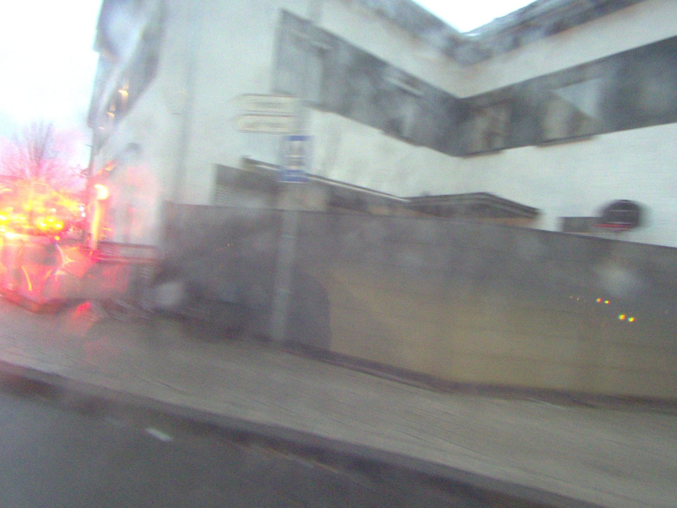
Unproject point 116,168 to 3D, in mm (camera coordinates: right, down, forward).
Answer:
(-6663, -2457, 13032)

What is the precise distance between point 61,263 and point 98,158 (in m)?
13.0

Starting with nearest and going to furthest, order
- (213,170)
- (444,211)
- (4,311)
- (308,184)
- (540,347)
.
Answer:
(540,347)
(308,184)
(4,311)
(213,170)
(444,211)

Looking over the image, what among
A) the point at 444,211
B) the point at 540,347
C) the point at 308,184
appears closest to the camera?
the point at 540,347

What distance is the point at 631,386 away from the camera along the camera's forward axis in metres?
4.90

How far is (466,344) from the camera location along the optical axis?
4814 mm

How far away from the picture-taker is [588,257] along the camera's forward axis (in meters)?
4.90

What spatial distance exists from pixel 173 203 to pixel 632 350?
760 cm

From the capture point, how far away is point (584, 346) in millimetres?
4895

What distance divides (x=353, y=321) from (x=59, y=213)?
2359 centimetres

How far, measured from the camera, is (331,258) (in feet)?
18.9

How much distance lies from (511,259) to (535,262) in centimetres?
30

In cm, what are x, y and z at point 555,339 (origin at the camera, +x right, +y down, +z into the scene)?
(260, 99, 484)

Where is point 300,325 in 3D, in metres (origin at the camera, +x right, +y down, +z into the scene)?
(-0.54, 0.97, 5.95)

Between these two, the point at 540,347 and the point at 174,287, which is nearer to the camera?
the point at 540,347

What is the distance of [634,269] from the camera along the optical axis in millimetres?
4938

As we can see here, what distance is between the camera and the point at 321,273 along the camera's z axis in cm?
581

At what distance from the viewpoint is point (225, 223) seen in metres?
6.91

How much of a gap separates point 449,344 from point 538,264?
1408mm

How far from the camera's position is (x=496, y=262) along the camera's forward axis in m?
4.83

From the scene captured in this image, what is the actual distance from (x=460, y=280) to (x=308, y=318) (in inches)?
86.7

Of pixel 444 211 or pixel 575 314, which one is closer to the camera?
pixel 575 314
